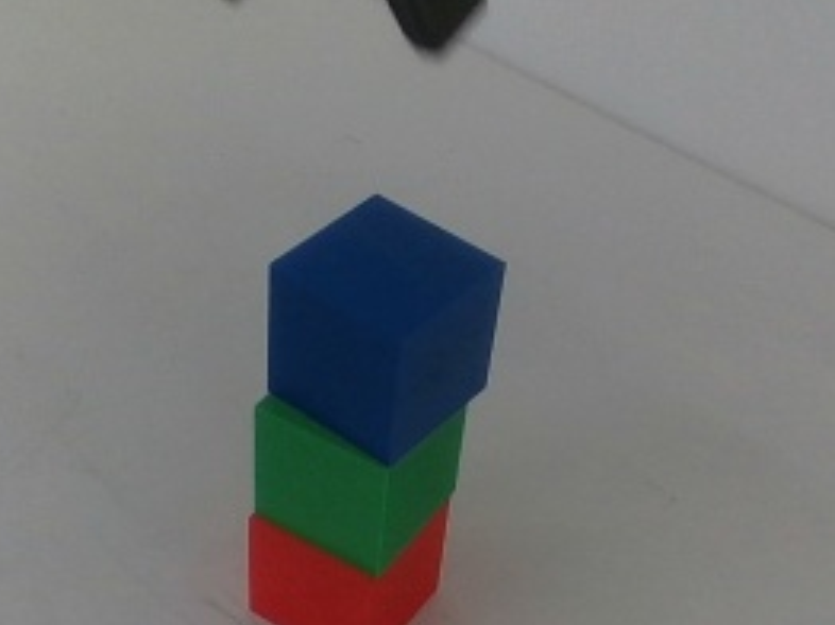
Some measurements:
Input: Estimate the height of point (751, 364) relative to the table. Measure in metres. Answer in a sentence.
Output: It's 0.000 metres up.
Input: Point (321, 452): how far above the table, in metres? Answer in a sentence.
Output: It's 0.106 metres up.
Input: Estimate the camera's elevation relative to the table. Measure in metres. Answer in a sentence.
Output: The camera is at 0.423 metres.
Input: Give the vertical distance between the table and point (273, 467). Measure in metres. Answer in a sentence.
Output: Its height is 0.088 metres.
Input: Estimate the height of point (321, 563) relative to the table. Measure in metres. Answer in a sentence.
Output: Its height is 0.052 metres.
